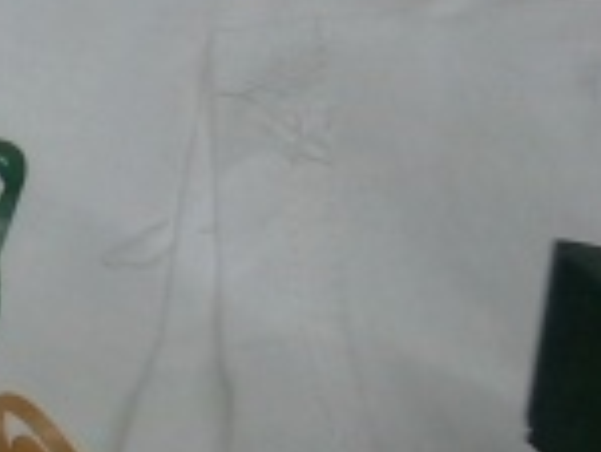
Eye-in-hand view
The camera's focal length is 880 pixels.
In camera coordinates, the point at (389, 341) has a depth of 0.14 m.
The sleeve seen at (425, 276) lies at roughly 0.15 m from the camera.
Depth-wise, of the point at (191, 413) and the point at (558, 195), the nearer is the point at (191, 413).
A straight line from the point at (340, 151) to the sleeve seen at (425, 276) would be 0.03 m long.
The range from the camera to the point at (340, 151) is 0.16 m.
